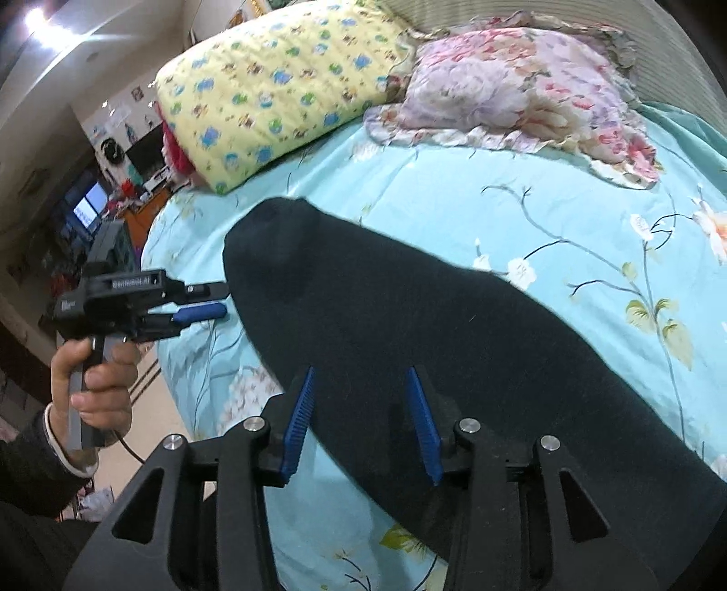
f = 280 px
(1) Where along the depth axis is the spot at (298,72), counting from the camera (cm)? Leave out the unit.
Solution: 36.8
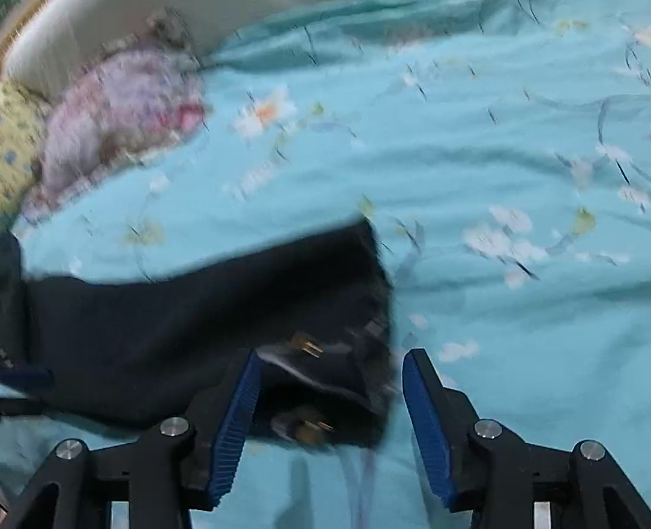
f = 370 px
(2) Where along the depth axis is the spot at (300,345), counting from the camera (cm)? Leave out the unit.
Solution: 16.3
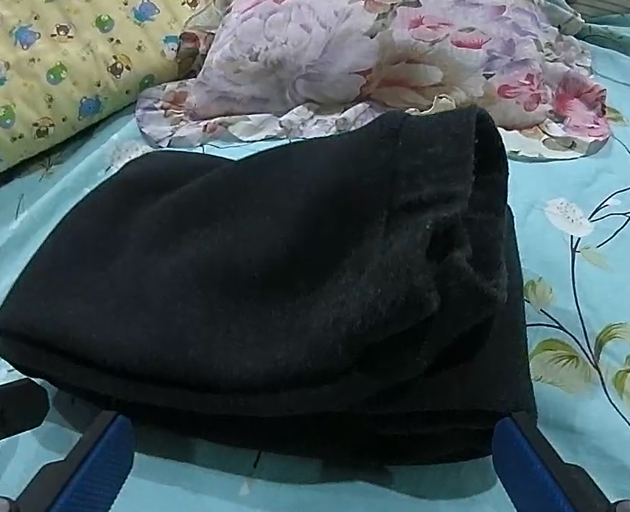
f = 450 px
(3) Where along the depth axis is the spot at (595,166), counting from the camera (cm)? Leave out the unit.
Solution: 28.0
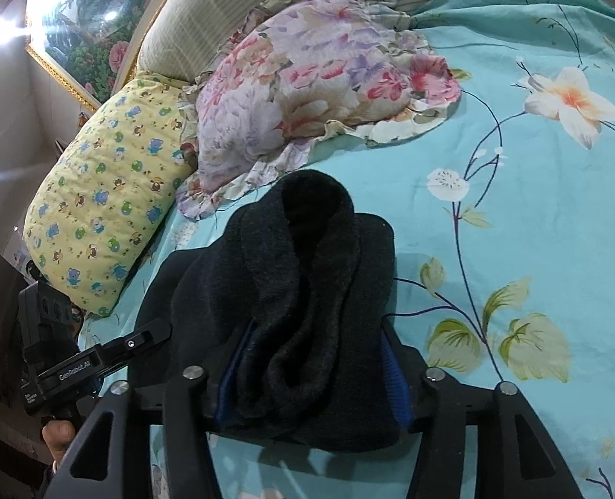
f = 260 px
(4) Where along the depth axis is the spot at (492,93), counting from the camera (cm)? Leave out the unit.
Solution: 17.3
